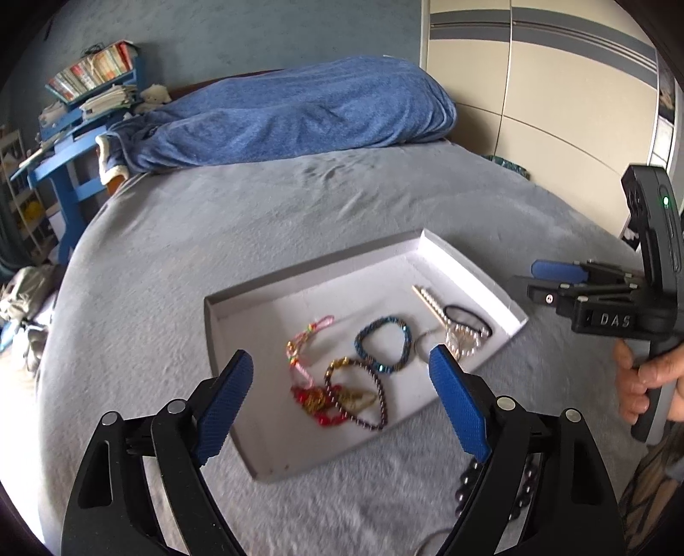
Range to point column 449, row 259, in mm?
318 millimetres
How much extra depth does point column 408, row 279 have over point column 396, row 360, in mm?
81 millimetres
How far into the scene is point column 528, row 280, counting from the camera, in mm?
151 millimetres
Distance of point column 205, row 216 from the lens, in mm?
456 millimetres
I'd like to know which is nearer the camera: point column 484, row 196 or point column 525, row 239.
Point column 525, row 239
What is the distance between point column 205, row 216 and point column 528, row 280, measured point to point, in mm?
518 millimetres
